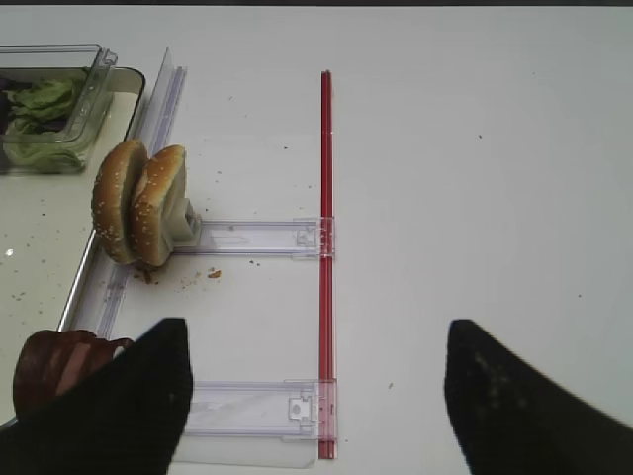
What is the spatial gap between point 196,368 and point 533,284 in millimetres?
264

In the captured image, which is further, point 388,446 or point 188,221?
point 188,221

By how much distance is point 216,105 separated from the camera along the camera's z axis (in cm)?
51.1

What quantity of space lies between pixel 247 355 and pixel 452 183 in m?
0.239

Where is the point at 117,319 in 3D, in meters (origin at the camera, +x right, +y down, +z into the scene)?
(-0.152, 0.072, 0.365)

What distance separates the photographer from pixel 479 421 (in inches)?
3.86

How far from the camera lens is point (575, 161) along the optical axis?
0.462 metres

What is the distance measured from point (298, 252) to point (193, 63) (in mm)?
285

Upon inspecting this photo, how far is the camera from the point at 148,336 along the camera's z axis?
0.344ft

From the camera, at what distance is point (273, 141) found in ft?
1.573

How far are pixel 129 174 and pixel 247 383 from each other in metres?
0.165

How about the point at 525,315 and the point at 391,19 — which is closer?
the point at 525,315

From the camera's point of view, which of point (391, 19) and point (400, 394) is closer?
point (400, 394)

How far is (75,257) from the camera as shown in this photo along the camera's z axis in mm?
398

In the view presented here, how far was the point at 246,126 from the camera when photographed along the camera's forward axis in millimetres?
492

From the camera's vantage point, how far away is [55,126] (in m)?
0.471

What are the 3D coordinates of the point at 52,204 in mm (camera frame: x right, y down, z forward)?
(-236, -16, 430)

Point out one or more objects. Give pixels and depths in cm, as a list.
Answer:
- red strip [325,248]: 40.2 cm
